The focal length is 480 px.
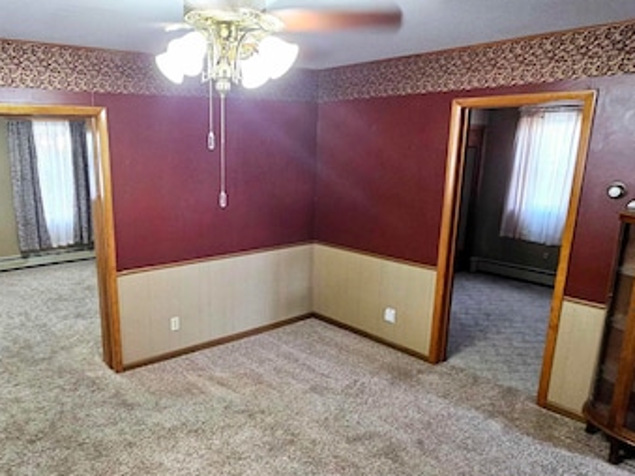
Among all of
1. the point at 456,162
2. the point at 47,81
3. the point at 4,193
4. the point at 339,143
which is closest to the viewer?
the point at 47,81

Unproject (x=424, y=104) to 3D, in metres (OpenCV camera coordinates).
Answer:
(0.76, -1.02, 4.00)

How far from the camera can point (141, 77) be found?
3446 millimetres

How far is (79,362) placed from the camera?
3.74 m

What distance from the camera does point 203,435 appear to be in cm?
290

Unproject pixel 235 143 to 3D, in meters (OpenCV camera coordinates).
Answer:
(-0.74, -0.81, 4.14)

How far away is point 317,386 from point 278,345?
0.81m

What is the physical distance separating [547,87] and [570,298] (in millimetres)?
1345

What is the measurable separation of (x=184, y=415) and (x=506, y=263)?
5313mm

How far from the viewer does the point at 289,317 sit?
489cm

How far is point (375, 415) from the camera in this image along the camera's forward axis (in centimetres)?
331

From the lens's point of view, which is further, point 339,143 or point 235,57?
point 339,143

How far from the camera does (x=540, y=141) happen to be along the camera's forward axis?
6.54 m

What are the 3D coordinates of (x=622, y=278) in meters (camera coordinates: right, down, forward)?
(1.65, 0.24, 3.08)

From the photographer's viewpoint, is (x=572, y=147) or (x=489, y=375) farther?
(x=572, y=147)

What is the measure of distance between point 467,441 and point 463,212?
182 inches

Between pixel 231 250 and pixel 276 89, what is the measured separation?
1.47 m

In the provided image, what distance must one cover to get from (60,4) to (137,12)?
36 cm

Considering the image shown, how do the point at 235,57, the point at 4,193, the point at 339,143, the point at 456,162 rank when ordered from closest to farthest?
the point at 235,57, the point at 456,162, the point at 339,143, the point at 4,193

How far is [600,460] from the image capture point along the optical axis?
3081 mm

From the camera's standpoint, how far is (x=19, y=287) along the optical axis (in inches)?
220

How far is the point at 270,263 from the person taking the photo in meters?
4.61

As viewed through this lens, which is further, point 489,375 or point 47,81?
point 489,375
